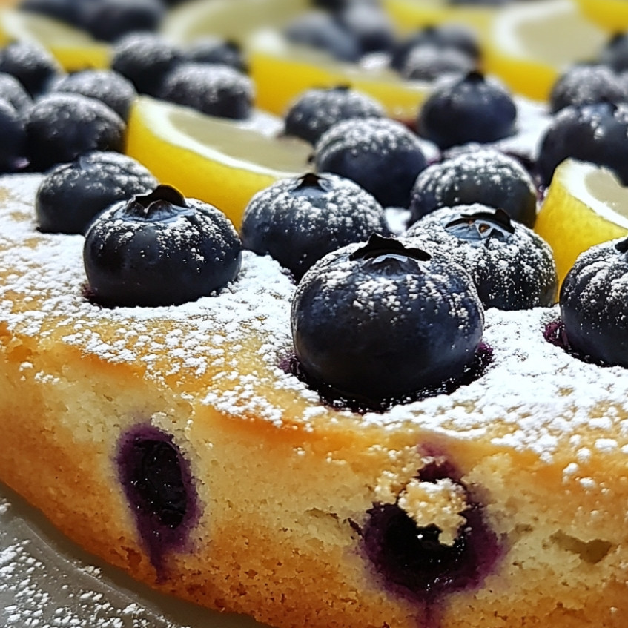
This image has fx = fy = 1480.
Query: Does a 2in opening suffice to grasp the blueberry at pixel (x=385, y=322) across its width?
Result: Yes.
Query: Determine whether the lemon slice at pixel (x=213, y=153) or the blueberry at pixel (x=385, y=322) is closer to the camera. Use a full sentence.
Result: For the lemon slice at pixel (x=213, y=153) versus the blueberry at pixel (x=385, y=322), closer to the camera is the blueberry.
